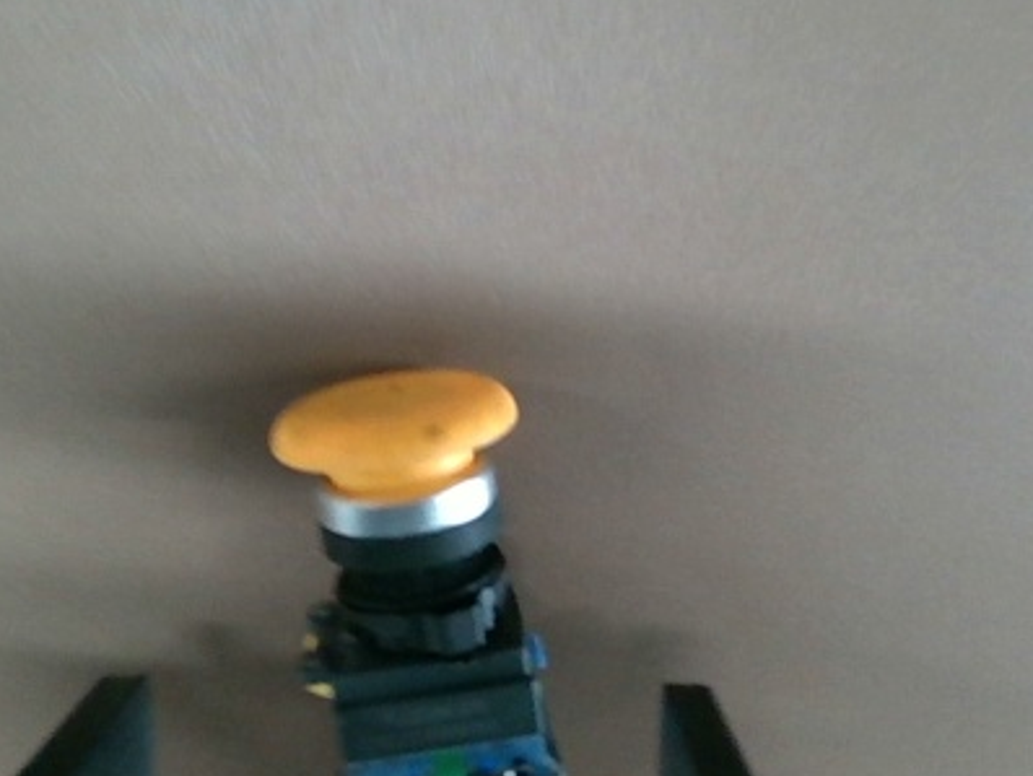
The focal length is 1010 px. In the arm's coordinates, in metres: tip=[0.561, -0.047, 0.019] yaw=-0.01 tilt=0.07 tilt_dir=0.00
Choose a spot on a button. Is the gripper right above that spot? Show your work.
Button: at (411, 626)
Spot straight below the gripper: (412, 719)
Offset right in the picture ≈ 0.000 m
Offset up in the picture ≈ 0.017 m
Picture right, in the arm's axes = (cos(yaw), sin(yaw)) = (cos(-0.01), sin(-0.01)) = (1.000, -0.010)
Picture up, in the arm's axes = (-sin(yaw), cos(yaw)) = (0.010, 1.000)
Move = offset right × picture right + offset up × picture up = 0.000 × (1.000, -0.010) + 0.017 × (0.010, 1.000) = (0.000, 0.017) m
New position = tip + move = (0.561, -0.047) + (0.000, 0.017) = (0.561, -0.030) m
Distance to move = √(0.000² + 0.017²) = 0.017 m
Lined up (within 0.02 m)? 0.017 < 0.02, so yes
